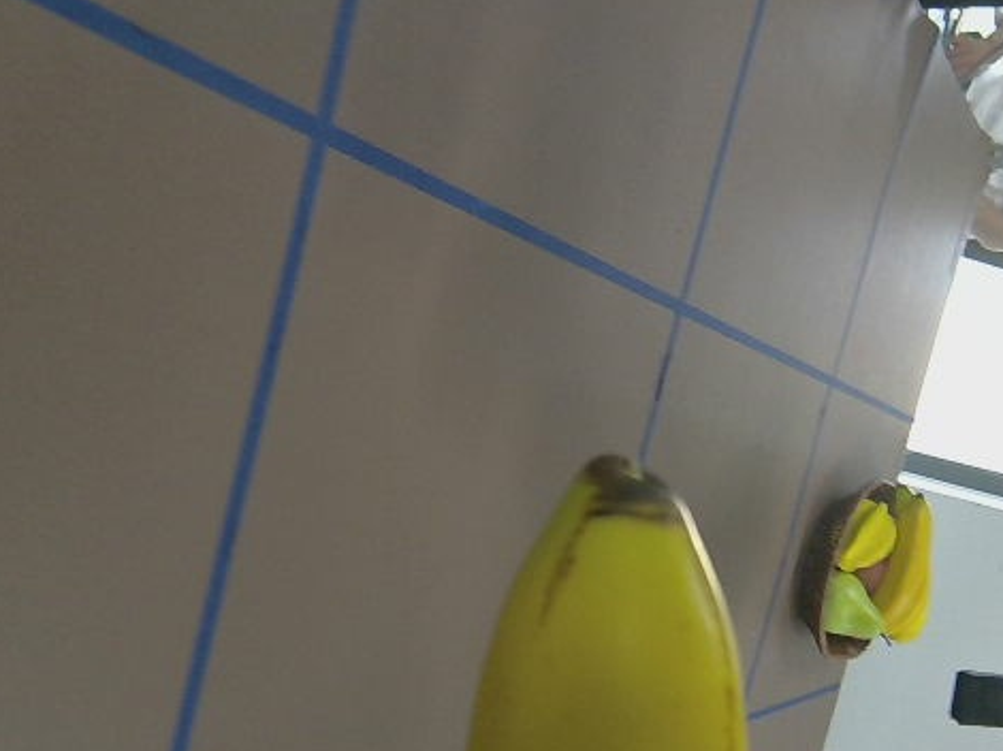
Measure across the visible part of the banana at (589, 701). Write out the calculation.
Real span ≈ 3.5 cm
Endpoints: (476, 701), (743, 701)
Span in the image = 743 - 476 = 267 px
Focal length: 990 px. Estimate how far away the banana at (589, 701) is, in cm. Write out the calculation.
Depth = focal length * real span / span in the image = 990 * 3.5 / 267 = 13.0 cm
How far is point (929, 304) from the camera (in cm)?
132.1
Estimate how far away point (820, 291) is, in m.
1.00
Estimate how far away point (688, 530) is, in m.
0.13
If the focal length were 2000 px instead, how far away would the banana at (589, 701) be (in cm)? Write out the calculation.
Depth = focal length * real span / span in the image = 2000 * 3.5 / 267 = 26.2 cm
